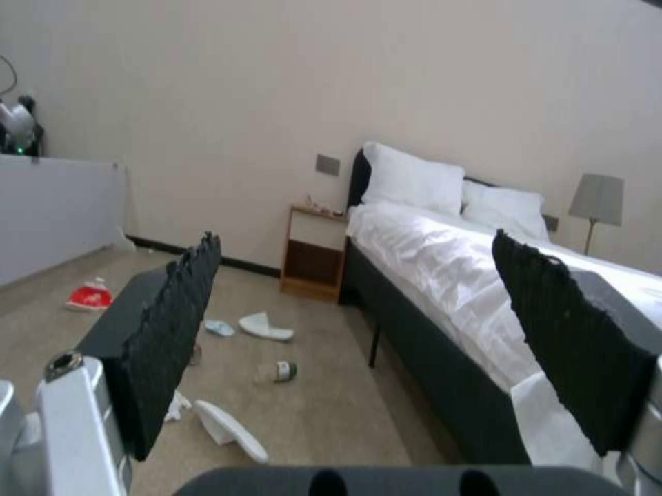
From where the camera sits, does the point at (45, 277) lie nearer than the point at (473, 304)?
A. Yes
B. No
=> B.
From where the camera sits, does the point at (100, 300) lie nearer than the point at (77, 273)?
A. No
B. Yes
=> B.
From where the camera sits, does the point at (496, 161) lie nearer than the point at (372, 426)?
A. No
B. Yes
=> A.
